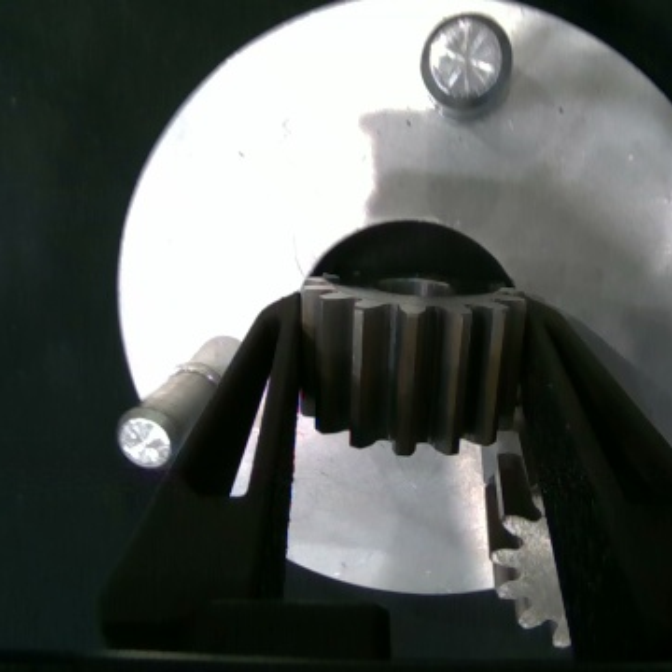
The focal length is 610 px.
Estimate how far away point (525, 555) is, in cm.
11.0
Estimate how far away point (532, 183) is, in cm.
11.6
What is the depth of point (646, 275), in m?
0.12
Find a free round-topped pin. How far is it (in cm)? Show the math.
Pixel: (465, 58)
Edge pixels: (426, 44), (506, 84)
Apparent size = sqrt((506 - 426)^2 + (84 - 44)^2) = 89 px
Actual size: about 1.4 cm
Depth = focal length * actual size / apparent size = 610 * 1.4 / 89 = 9.6 cm
